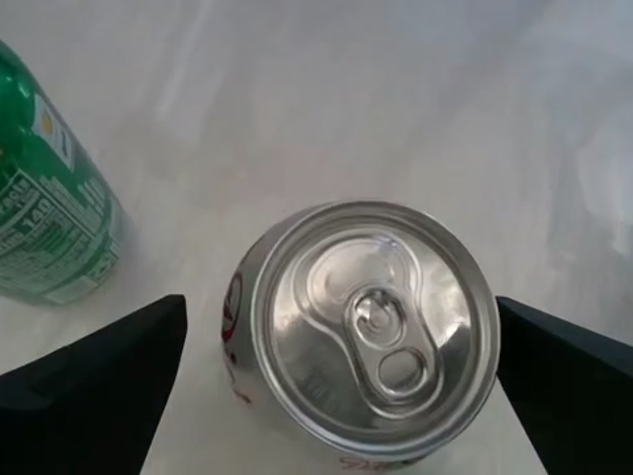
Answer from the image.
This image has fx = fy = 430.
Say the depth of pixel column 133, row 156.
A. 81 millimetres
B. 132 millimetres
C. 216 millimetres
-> C
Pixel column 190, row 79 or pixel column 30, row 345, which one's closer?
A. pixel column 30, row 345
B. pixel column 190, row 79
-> A
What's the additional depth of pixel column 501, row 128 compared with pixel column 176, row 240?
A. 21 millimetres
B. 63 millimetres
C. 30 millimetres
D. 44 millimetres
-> B
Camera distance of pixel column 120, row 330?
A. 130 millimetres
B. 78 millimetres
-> B
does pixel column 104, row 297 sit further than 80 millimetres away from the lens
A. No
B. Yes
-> B
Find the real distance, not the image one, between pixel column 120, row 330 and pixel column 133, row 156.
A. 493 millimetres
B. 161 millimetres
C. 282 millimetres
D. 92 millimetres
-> B
